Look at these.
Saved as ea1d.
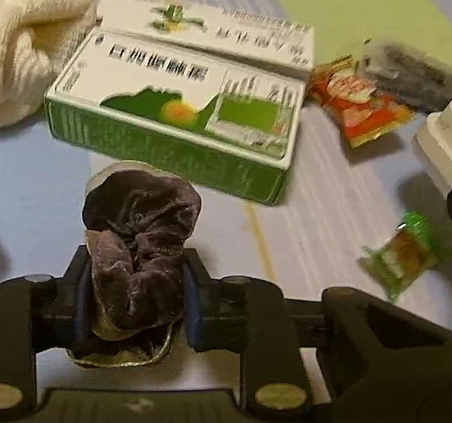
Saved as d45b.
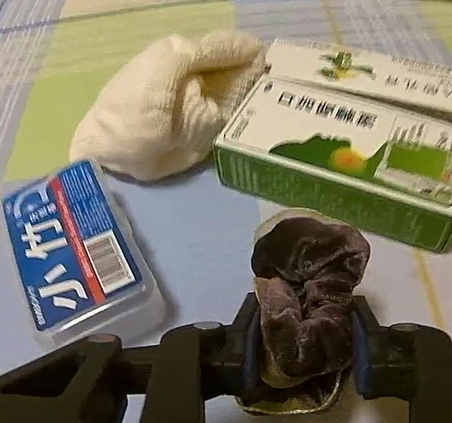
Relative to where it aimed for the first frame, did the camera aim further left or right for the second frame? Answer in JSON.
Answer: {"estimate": "left"}
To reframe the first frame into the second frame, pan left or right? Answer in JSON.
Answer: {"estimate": "left"}
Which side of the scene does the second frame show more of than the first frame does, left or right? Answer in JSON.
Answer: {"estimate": "left"}
